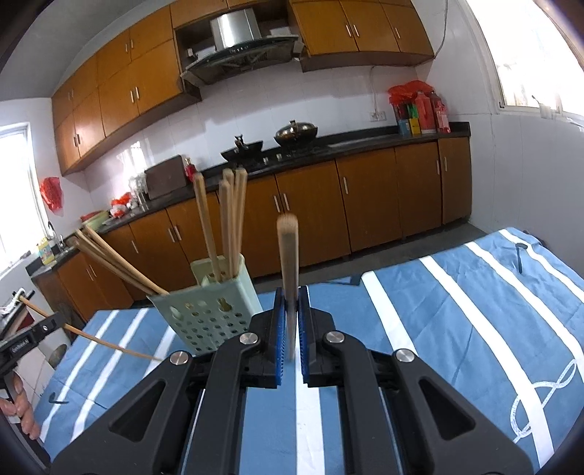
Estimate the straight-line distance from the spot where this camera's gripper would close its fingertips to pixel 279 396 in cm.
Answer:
18.5

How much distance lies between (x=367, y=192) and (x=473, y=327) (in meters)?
1.245

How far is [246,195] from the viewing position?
1.336m

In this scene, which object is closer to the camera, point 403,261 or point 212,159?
point 403,261

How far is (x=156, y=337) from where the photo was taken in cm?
35.9

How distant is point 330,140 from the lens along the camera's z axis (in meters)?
1.737

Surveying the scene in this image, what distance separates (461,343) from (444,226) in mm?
1767

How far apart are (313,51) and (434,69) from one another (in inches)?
43.05

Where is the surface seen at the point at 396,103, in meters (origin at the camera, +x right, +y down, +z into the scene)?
(0.889, -1.144, 1.528)

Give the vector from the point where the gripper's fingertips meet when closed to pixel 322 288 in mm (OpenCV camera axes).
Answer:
(54, 58, 275)

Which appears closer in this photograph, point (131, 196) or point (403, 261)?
point (403, 261)

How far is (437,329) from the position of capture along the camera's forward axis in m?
0.246

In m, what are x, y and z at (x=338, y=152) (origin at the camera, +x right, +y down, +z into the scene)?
(0.275, -0.505, 1.263)

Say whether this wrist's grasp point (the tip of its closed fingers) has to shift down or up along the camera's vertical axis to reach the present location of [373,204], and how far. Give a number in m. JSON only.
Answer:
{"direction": "up", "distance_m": 0.250}

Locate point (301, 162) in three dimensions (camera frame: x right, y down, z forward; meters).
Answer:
(0.057, -0.438, 1.280)

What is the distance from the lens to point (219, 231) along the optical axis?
141.5 centimetres

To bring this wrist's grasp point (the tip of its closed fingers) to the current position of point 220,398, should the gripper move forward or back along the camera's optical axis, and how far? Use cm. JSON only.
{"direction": "back", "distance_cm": 8.5}

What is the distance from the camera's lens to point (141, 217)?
132.8 centimetres

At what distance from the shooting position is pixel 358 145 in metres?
1.375

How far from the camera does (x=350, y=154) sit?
1.273m

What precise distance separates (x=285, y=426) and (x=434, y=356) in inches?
7.78

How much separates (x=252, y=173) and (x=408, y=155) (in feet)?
3.326

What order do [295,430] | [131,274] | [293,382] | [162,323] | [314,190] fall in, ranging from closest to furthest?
[295,430], [131,274], [293,382], [162,323], [314,190]

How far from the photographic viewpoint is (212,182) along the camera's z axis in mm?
1447

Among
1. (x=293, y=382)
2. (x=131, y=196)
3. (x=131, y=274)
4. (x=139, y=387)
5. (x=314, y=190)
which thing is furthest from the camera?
(x=131, y=196)

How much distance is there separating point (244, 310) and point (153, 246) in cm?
150.0

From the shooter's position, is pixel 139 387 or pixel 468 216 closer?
pixel 139 387
